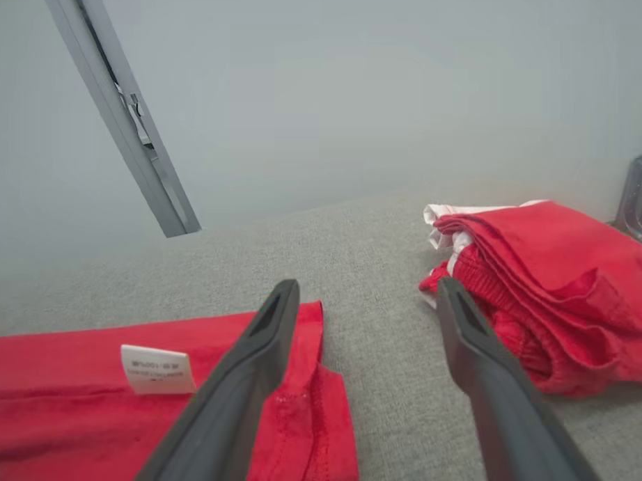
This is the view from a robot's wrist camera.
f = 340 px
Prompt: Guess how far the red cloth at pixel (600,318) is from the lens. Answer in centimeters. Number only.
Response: 14.7

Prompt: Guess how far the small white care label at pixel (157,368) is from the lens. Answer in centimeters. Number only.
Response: 13.5

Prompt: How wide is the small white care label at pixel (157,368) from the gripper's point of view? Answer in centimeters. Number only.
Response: 2.5

